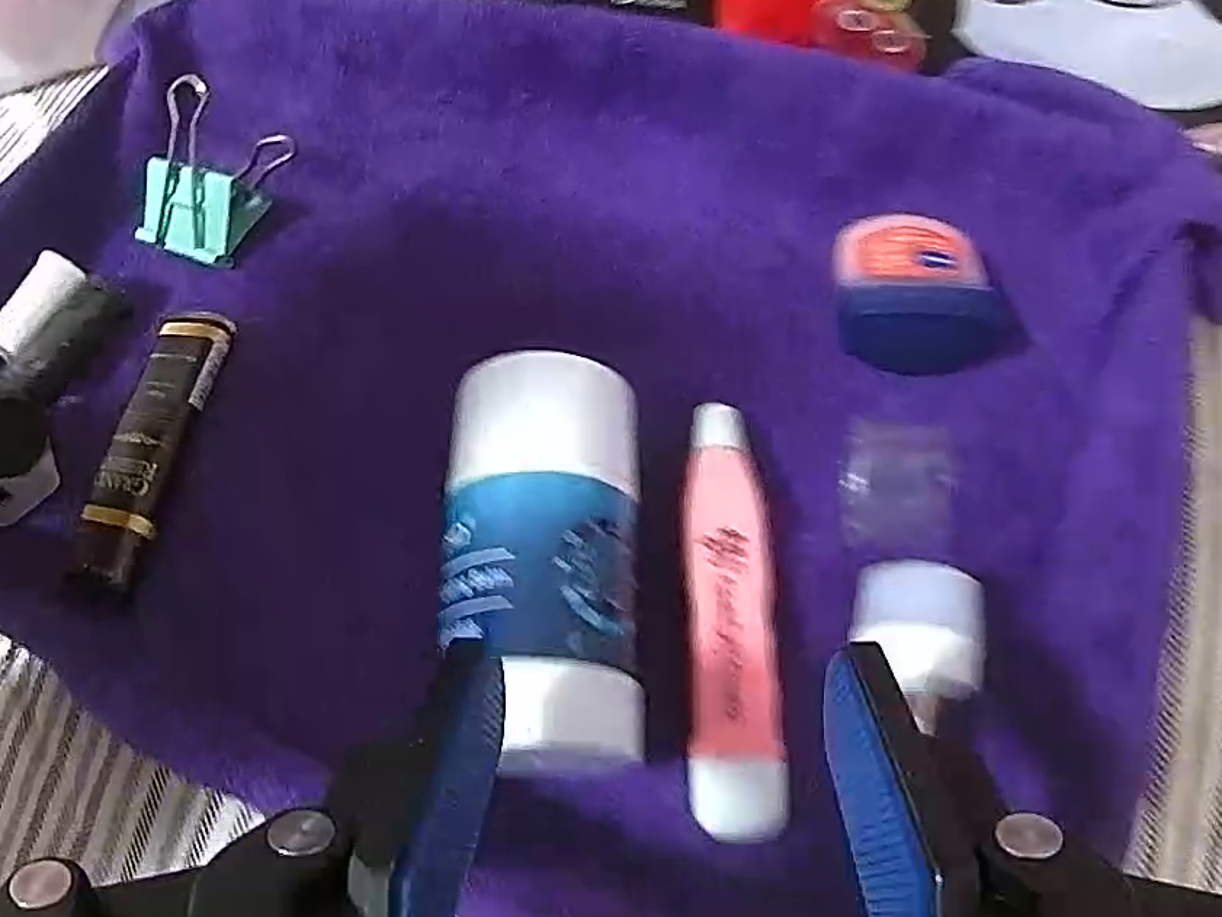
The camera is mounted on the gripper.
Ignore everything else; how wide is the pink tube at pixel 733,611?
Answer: roughly 1.7 centimetres
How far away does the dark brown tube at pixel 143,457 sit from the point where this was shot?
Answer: roughly 19.3 centimetres
